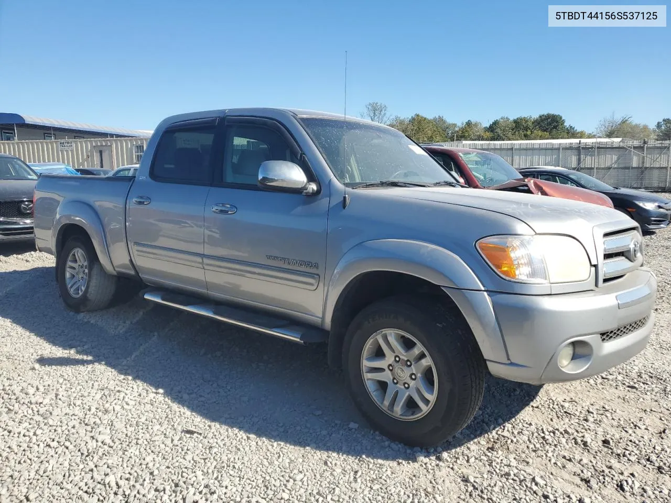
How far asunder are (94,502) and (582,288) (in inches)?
103

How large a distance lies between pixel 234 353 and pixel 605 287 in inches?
115

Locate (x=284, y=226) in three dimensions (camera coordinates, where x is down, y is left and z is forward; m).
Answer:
(-0.17, 0.34, 3.51)

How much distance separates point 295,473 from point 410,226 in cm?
146

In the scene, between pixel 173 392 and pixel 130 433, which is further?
pixel 173 392

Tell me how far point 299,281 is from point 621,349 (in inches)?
75.1

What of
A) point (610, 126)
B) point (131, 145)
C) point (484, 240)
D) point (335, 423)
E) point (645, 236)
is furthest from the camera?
point (610, 126)

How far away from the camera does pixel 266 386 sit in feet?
12.6

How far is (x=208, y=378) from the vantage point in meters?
3.95

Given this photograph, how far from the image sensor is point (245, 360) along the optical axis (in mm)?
4336

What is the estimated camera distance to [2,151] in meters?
27.7

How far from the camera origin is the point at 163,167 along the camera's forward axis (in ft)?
15.2

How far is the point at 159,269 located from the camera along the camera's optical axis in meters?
4.52

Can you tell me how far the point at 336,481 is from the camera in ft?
8.81

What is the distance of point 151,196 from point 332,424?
2.52 m

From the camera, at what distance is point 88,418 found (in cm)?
328

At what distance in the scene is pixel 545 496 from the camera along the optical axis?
2547mm

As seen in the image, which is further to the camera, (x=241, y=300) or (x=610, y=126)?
(x=610, y=126)

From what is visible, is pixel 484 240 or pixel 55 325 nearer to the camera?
pixel 484 240

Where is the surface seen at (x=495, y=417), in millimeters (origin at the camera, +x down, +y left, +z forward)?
(1049, -1012, 3326)

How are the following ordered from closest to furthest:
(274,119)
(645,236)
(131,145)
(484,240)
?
(484,240) < (274,119) < (645,236) < (131,145)

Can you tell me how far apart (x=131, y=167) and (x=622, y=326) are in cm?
1145

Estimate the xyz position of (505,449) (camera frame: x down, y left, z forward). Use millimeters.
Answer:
(1119, -957, 2969)
